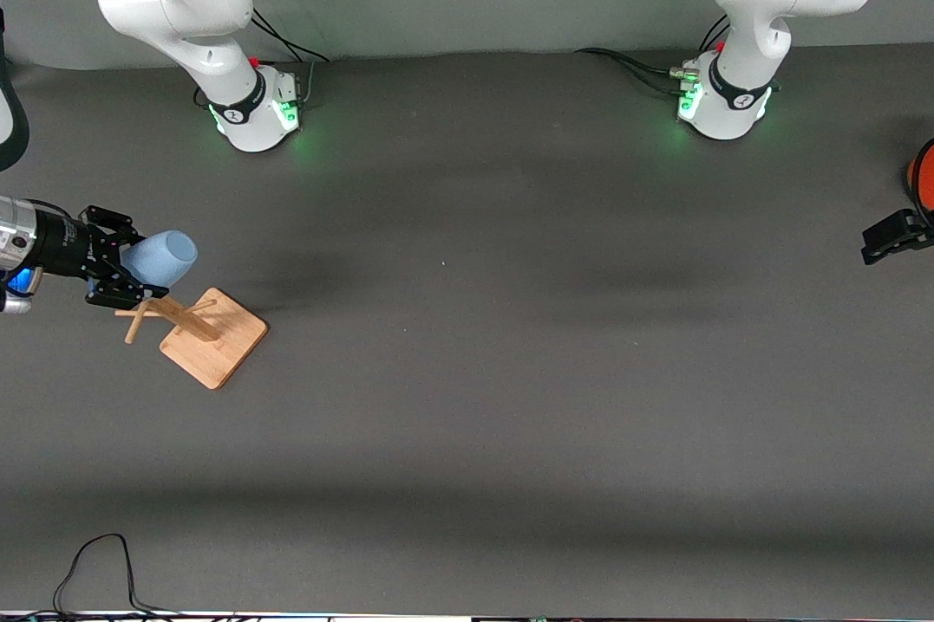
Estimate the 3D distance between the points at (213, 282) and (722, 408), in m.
1.02
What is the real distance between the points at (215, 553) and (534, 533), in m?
0.55
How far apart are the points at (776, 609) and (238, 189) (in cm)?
129.0
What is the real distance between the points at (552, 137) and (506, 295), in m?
0.39
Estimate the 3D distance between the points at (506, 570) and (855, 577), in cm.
56.7
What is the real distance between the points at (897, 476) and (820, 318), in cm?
29.7
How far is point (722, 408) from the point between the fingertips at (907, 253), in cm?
44.4
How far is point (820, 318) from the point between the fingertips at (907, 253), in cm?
45.3
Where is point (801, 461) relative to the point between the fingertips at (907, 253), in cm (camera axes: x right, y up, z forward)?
6.7, -32.9, 32.9
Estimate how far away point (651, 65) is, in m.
1.27
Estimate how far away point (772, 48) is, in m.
1.01
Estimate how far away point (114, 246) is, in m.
0.76
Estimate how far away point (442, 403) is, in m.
1.05
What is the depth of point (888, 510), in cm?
95.1
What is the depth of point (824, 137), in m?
1.22
